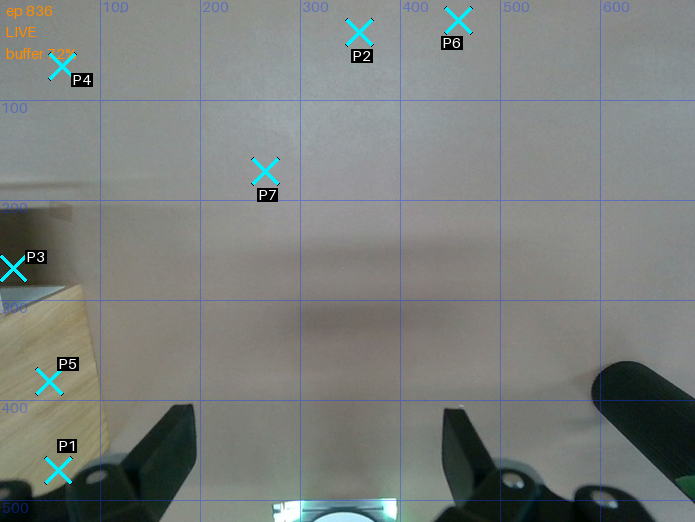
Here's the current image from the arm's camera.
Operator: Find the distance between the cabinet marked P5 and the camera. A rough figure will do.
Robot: roughly 52 cm
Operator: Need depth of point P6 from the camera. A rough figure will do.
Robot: roughly 51 cm
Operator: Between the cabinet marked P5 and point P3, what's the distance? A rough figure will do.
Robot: roughly 17 cm
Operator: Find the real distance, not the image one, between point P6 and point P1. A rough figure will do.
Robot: roughly 75 cm
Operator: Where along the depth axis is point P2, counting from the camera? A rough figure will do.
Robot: roughly 51 cm
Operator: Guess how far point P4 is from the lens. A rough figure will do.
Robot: roughly 51 cm
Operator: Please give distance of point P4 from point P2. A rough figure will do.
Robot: roughly 37 cm
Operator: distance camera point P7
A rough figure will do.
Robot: roughly 54 cm
